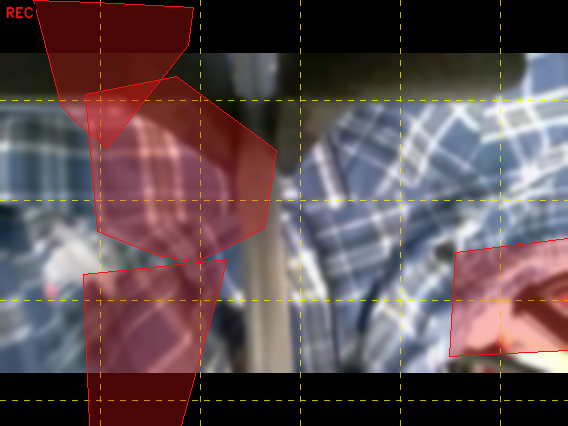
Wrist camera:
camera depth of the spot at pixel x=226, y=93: 81 mm.
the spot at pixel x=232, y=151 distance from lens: 83 mm.
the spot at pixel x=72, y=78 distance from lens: 34 mm.
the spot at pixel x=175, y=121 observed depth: 64 mm.
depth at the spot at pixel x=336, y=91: 34 mm.
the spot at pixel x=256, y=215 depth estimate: 83 mm.
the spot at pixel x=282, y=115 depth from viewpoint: 62 mm.
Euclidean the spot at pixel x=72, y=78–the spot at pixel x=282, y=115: 37 mm.
